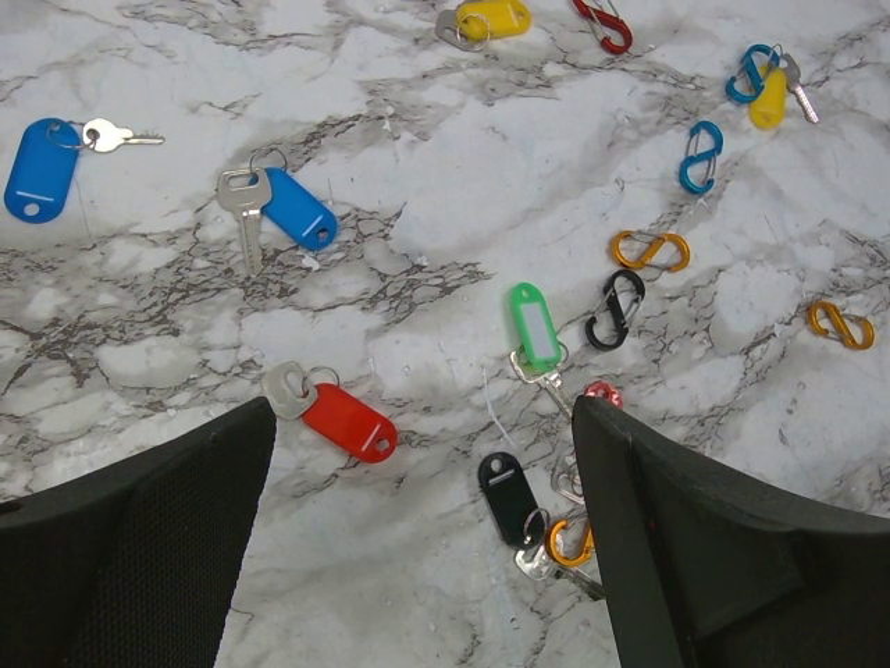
Quick one: tapping the orange clip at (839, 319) to move it farther from the silver key at (245, 201). right or left side, as seen in the image?
left

From the camera's view, a person staring at the orange clip hears 'look at the silver key at (245, 201)'. Which way do they turn, left or right?
left

Which side of the blue-tagged key at (42, 174) do I nudge, right or left, so it ends up farther from the middle of the image?
right

Held up as a printed transparency and seen from its reverse side, which side of the red-tagged key at (338, 416) would the blue-tagged key at (42, 174) be on, left or right?
right

